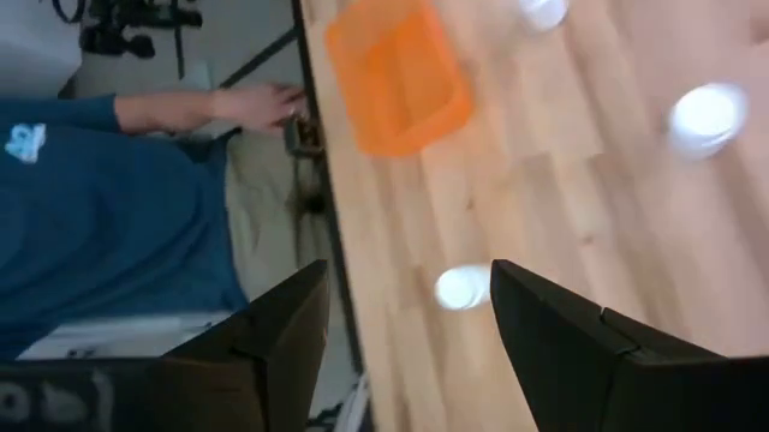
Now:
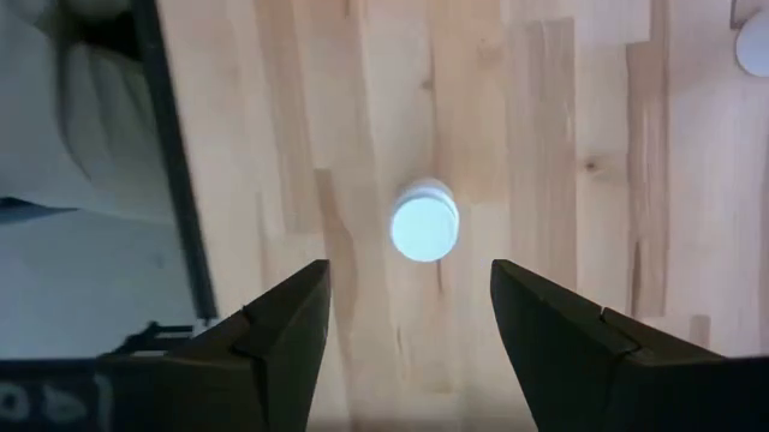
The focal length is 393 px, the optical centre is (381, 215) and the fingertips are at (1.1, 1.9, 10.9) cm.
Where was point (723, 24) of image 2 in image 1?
[653, 133]
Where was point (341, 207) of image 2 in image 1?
[430, 288]
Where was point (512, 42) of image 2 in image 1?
[516, 173]
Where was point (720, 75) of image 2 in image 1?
[667, 165]
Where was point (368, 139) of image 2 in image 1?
[440, 244]
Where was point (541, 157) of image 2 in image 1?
[551, 241]
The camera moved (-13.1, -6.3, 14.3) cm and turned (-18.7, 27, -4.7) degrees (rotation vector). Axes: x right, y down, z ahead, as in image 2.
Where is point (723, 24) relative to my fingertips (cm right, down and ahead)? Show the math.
Same point in image 1: (653, 133)
Lens distortion: small
Corrected for the turn = (653, 133) rotated by (18.7, -27, 4.7) degrees = (458, 28)
Disparity in x = 458 - 723 = -265 px
Pixels from centre = 458 - 381 = 77 px
Depth = (focal length × move right - pixels from centre × move ahead) / disparity = (393 × (-13.1) - 77 × 14.3) / (-265) = (-5148.3 - 1101.1) / (-265) = -6249.4 / (-265) = 23.6 cm
Right of the camera ≈ 20.9 cm
Down from the camera ≈ -11.6 cm
From the fingertips = (right, down, depth) - fingertips = (20.9, -11.6, 23.6) - (1.1, 1.9, 10.9) = (19.8, -13.5, 12.7) cm
If I closed now, would that point be between the fingertips? no
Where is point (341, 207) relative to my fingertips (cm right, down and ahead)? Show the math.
Same point in image 1: (430, 288)
Lens distortion: small
Corrected for the turn = (430, 288) rotated by (18.7, -27, 4.7) degrees = (236, 152)
Disparity in x = 236 - 341 = -105 px
Pixels from centre = 236 - 381 = -145 px
Depth = (focal length × move right - pixels from centre × move ahead) / disparity = (393 × (-13.1) - (-145) × 14.3) / (-105) = (-5148.3 - (-2073.5)) / (-105) = -3074.8 / (-105) = 29.3 cm
Right of the camera = (x - centre x) × depth / focal length = (341 - 381) × 29.3 / 393 = -3.0 cm
Down from the camera = (y - centre y) × depth / focal length = (207 - 215) × 29.3 / 393 = -0.6 cm
From the fingertips = (right, down, depth) - fingertips = (-3.0, -0.6, 29.3) - (1.1, 1.9, 10.9) = (-4.1, -2.5, 18.4) cm
If I closed now, would that point be between the fingertips? no
